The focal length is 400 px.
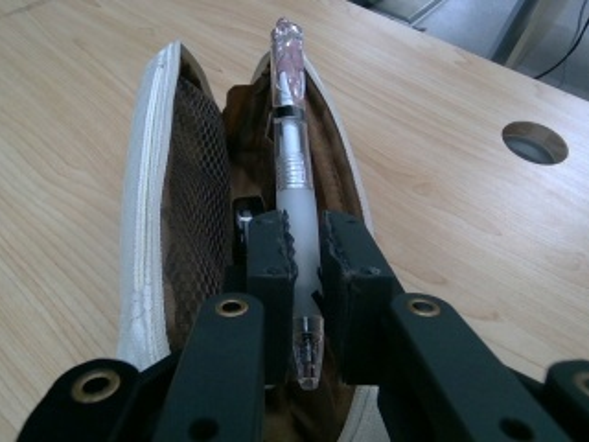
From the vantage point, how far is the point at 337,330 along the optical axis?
83 mm

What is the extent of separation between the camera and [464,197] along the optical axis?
0.288 m

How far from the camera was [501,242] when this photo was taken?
26.8cm

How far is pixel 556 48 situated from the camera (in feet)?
5.125

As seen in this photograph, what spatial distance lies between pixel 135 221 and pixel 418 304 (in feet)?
0.301

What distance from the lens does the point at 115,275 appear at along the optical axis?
23.3 cm

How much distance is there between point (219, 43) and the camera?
0.382 m

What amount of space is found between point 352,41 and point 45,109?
0.939 ft

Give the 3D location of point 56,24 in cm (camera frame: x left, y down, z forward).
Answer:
(23.9, -19.6, 38.3)

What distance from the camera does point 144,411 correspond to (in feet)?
0.194

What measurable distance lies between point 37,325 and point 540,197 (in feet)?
1.097

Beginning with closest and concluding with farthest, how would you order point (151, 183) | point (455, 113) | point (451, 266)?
point (151, 183) < point (451, 266) < point (455, 113)

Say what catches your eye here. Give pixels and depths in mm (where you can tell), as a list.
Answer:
- pen (291, 174): 121 mm
- pencil case (188, 185)

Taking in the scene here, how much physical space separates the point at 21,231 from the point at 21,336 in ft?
0.239

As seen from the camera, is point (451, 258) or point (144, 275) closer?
point (144, 275)

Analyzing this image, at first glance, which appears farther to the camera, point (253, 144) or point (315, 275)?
point (253, 144)

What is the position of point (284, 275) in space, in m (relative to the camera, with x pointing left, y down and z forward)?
(0.002, 0.010, 0.077)

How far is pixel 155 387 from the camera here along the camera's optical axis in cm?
6.3
